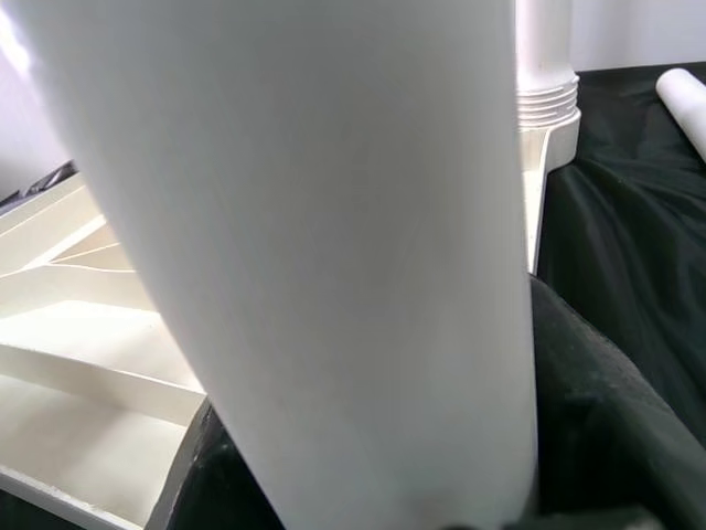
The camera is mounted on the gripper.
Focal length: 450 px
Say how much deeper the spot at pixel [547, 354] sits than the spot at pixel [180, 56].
It's 2.1 cm deeper.
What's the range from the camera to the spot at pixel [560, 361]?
6.1 cm from the camera.
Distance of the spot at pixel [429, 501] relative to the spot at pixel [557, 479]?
Roughly 1.9 cm.
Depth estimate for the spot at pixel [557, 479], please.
That's 6.1 cm.
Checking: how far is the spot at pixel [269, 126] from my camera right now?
Close to 4.5 cm.
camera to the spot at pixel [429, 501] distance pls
5.7 cm or so.
